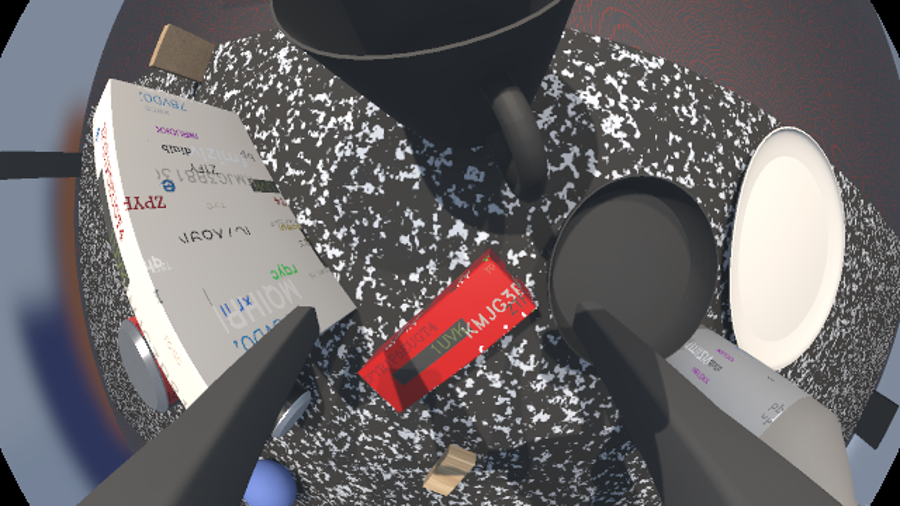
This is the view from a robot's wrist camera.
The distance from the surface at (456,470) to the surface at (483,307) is 6.0 inches.
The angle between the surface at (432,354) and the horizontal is 0°.
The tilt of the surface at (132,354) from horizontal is 1°.
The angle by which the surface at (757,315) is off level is 0°.
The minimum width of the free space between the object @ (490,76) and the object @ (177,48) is 8.9 inches.
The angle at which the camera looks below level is 79°.
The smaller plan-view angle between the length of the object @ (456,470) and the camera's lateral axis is 65°.
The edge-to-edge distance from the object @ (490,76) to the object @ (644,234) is 1.2 inches.
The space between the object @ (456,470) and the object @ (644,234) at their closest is 4.9 inches.
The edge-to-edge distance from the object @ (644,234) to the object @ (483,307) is 0.3 inches.
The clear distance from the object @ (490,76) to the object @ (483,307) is 1.3 inches.
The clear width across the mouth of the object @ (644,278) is 4.6 inches.
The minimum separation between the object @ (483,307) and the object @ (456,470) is 2.5 inches.
